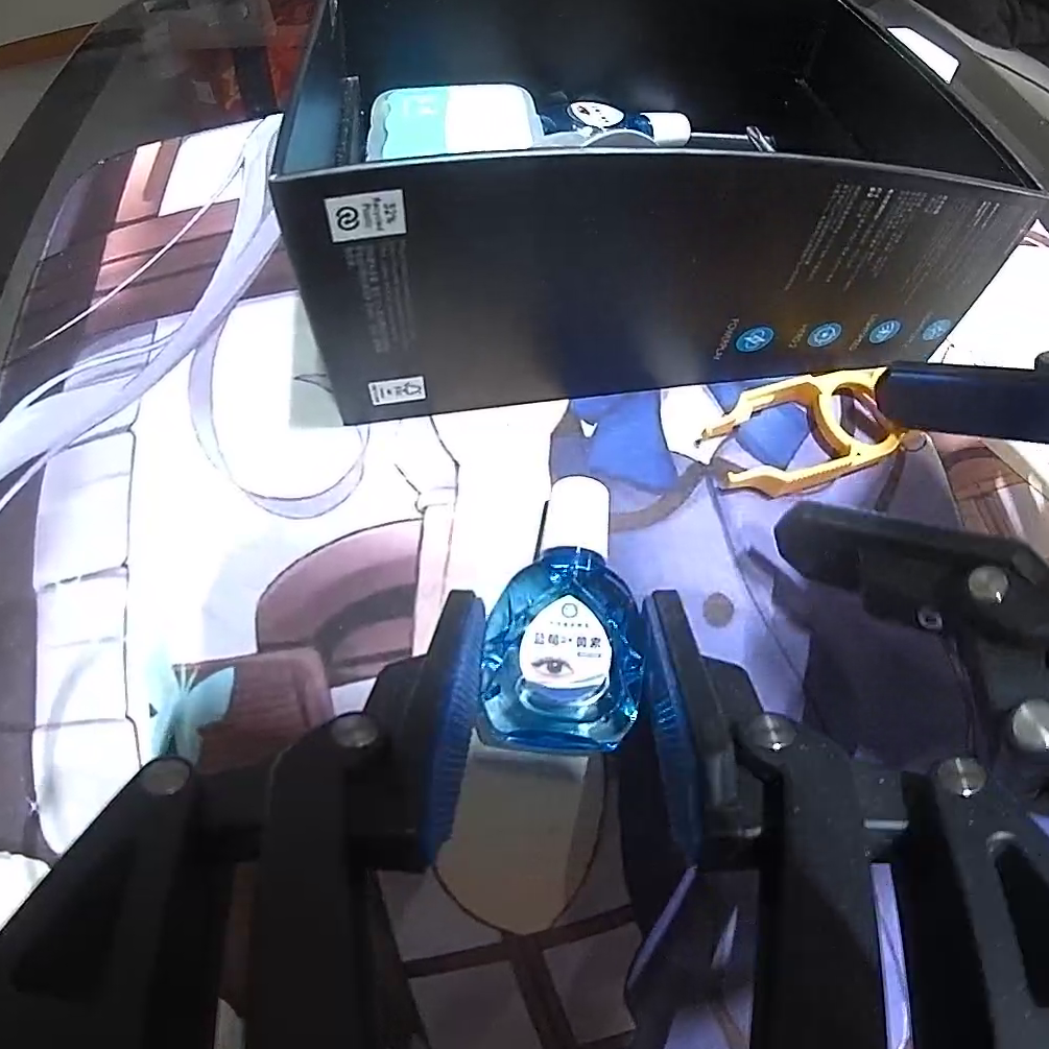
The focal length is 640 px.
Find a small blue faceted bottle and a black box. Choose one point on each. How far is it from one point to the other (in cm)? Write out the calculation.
Small blue faceted bottle: pixel (566, 627), depth ~ 11.2 cm
Black box: pixel (519, 275), depth ~ 11.8 cm
Difference in the image plane ~ 6.5 cm
Depth difference = 11.8 - 11.2 = 0.6 cm
Distance = sqrt(difference in the image plane**2 + depth difference**2) = sqrt(6.5**2 + 0.6**2) = 6.5 cm
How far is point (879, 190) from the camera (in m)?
0.11
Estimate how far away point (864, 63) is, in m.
0.17
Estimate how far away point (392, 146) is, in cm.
16.3
